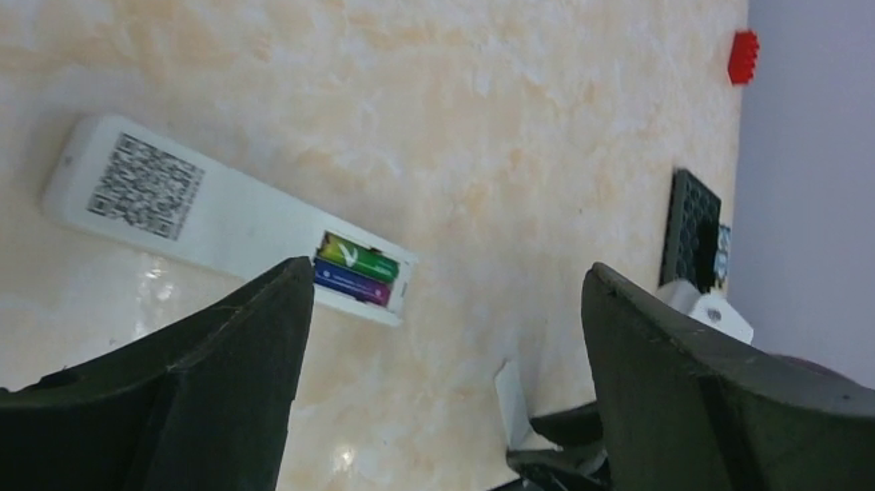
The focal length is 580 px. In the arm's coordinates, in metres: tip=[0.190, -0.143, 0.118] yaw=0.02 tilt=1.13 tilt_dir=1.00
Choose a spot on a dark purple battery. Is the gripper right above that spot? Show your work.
Dark purple battery: pixel (335, 278)
Going straight down, the gripper lands at: (254, 252)
Offset right in the picture ~ 0.038 m
Offset up in the picture ~ -0.014 m
Picture right, in the arm's axes = (cos(yaw), sin(yaw)) = (cos(0.02), sin(0.02)) = (1.000, 0.020)
Picture up, in the arm's axes = (-sin(yaw), cos(yaw)) = (-0.020, 1.000)
Move = offset right * picture right + offset up * picture up = 0.038 * (1.000, 0.020) + (-0.014) * (-0.020, 1.000) = (0.038, -0.013) m
New position = tip + move = (0.190, -0.143) + (0.038, -0.013) = (0.228, -0.156) m
Distance to move = sqrt(0.038**2 + (-0.013)**2) = 0.040 m
Lined up (within 0.02 m)? 0.040 >= 0.02, so no
